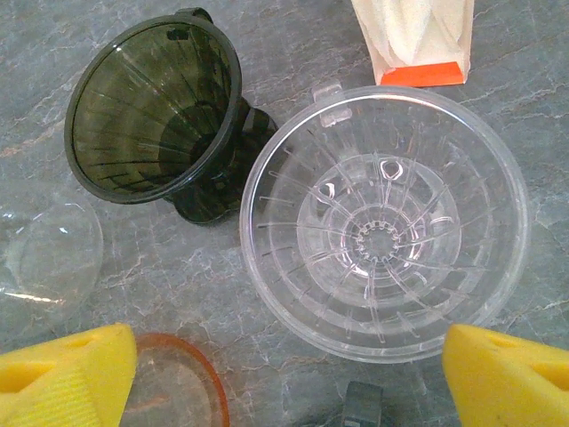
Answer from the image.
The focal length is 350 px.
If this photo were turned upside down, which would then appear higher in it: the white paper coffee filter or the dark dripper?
the dark dripper

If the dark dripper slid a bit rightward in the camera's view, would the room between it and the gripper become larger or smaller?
smaller

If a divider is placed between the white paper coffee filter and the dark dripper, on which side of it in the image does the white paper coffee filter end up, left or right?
right

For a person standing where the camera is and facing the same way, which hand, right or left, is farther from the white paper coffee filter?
left

